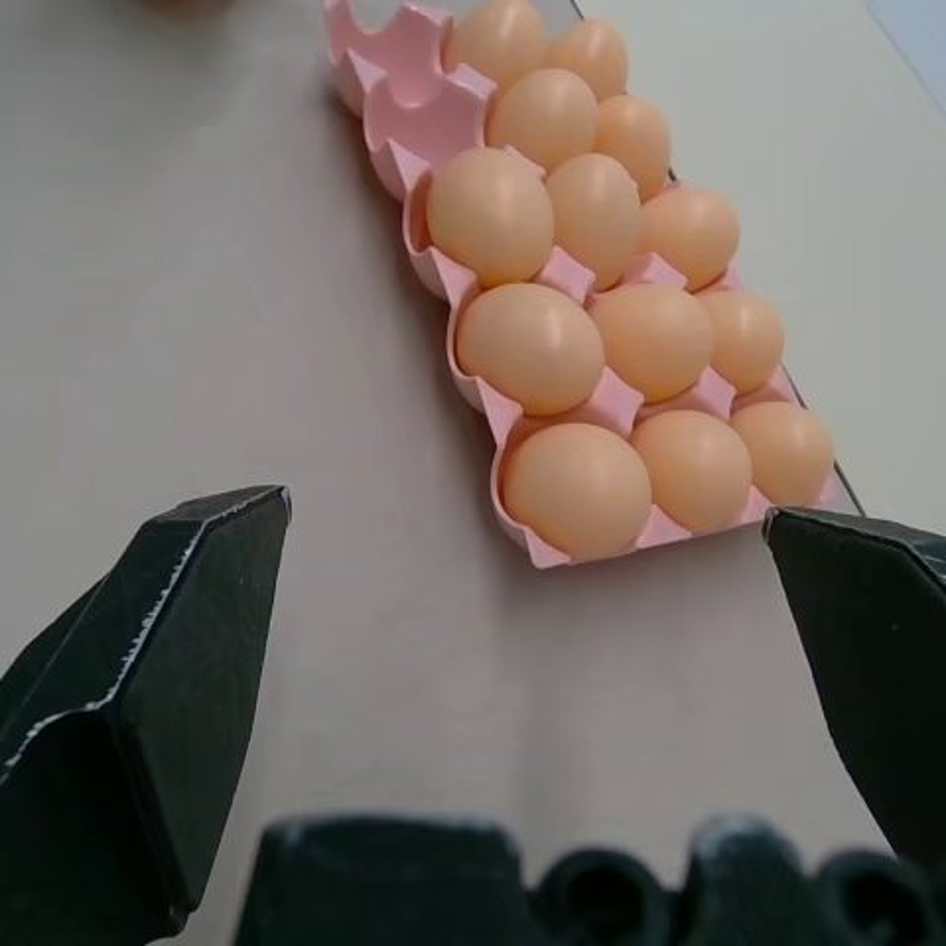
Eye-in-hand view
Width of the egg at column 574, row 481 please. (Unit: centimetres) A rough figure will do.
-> 4 centimetres.
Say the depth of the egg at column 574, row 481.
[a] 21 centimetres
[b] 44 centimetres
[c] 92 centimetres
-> [a] 21 centimetres
